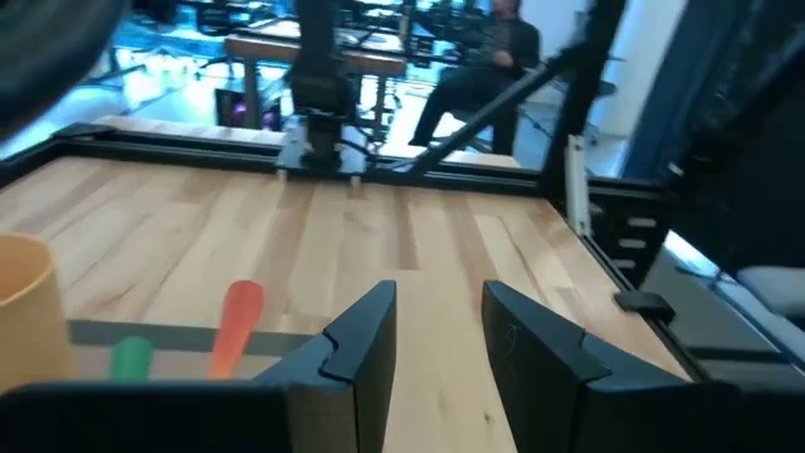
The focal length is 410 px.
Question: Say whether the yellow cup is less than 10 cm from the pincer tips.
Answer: no

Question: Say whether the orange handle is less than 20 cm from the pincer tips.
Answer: yes

